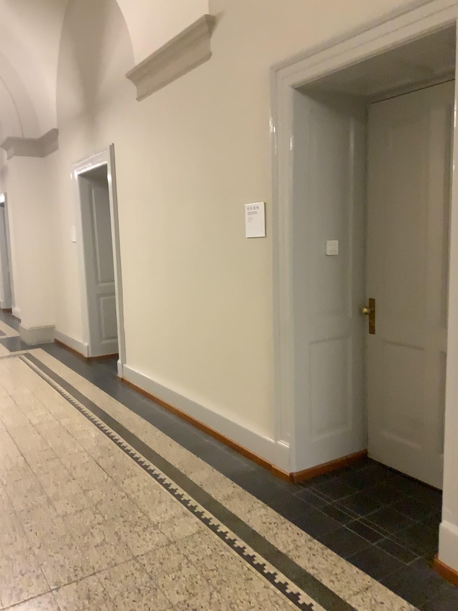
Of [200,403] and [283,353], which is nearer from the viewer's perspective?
[283,353]

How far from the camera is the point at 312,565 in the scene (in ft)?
7.74

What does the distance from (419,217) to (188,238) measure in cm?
182

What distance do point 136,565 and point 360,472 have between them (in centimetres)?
155

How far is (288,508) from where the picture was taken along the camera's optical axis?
2.85 metres

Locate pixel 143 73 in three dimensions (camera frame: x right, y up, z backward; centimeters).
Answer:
(-75, 199, -450)

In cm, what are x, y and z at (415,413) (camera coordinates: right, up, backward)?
(115, -70, -313)

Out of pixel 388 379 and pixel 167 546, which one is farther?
pixel 388 379

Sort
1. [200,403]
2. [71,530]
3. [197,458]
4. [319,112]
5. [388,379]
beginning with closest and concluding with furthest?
[71,530], [319,112], [388,379], [197,458], [200,403]

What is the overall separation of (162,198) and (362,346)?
217 cm

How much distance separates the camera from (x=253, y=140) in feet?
10.7

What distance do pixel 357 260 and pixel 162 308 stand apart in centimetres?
196

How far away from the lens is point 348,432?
341 centimetres

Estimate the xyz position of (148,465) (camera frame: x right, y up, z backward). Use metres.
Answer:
(-0.54, -1.13, -3.45)

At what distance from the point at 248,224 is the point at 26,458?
89.8 inches

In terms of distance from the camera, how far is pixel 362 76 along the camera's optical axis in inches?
107

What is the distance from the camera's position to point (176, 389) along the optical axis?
448 centimetres

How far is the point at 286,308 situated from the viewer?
3.05 meters

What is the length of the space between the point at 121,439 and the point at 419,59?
3.18 m

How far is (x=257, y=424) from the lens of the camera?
137 inches

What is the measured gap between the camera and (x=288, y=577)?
2.29 meters

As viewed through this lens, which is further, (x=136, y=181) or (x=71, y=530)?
(x=136, y=181)

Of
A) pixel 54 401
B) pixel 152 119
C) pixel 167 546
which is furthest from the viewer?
pixel 54 401
